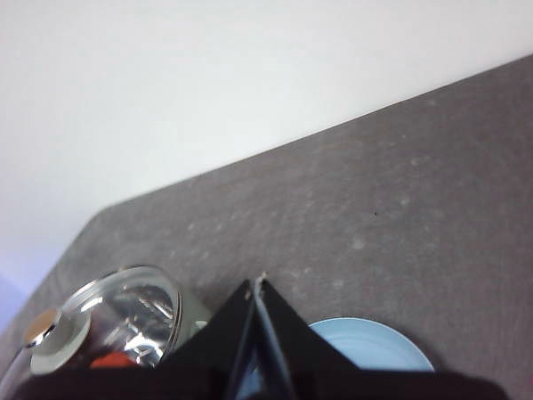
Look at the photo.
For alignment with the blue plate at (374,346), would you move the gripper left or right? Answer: right
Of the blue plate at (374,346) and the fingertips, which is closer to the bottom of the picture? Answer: the blue plate at (374,346)
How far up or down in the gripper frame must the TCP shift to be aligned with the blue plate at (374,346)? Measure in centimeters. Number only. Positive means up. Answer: -19.6
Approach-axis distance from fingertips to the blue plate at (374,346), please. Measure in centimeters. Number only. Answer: 20.8
